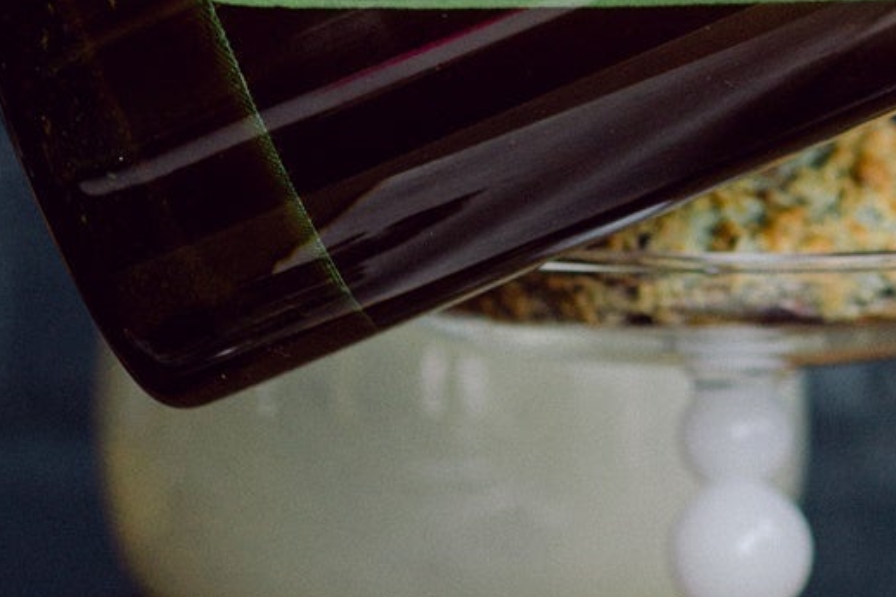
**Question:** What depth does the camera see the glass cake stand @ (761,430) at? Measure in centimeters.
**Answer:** 99 centimeters

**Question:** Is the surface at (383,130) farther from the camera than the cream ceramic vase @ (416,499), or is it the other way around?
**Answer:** the cream ceramic vase @ (416,499)

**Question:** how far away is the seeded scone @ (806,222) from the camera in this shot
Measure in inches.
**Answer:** 38 inches

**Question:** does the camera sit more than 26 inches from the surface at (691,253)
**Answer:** yes

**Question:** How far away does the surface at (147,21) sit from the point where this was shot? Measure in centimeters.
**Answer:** 87 centimeters

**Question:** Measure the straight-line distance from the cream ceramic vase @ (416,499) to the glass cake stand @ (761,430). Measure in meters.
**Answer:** 0.08 meters

